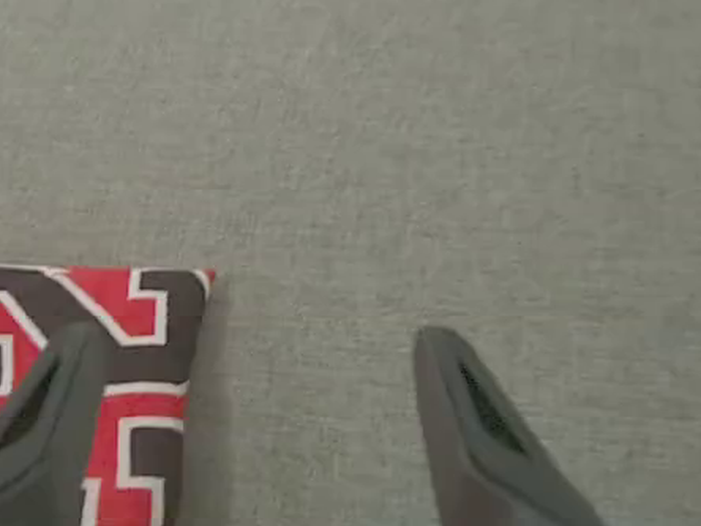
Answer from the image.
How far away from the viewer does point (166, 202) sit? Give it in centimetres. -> 23
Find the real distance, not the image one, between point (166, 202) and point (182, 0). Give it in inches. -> 4
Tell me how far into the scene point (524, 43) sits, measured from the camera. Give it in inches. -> 10
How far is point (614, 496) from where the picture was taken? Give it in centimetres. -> 17
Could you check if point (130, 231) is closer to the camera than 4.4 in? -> No
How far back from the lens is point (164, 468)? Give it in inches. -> 7
